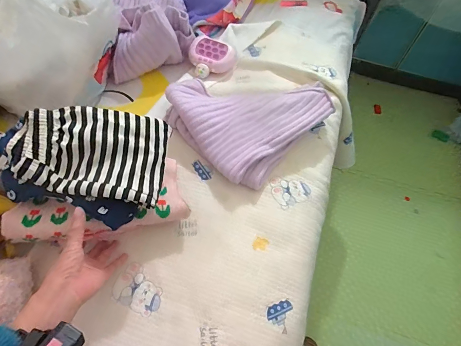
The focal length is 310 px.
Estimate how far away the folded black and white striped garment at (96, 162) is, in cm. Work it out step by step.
Opposite edges: (6, 144), (164, 167)
Physical size ≈ 25.2 cm
Size in the image = sqrt((164 - 6)^2 + (167 - 144)^2) = 160 px
Distance = focal length * physical size / size in the image = 310 * 25.2 / 160 = 48.8 cm
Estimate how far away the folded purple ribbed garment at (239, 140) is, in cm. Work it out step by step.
Opposite edges: (167, 99), (334, 108)
Physical size ≈ 37.5 cm
Size in the image = sqrt((334 - 167)^2 + (108 - 99)^2) = 167 px
Distance = focal length * physical size / size in the image = 310 * 37.5 / 167 = 69.6 cm
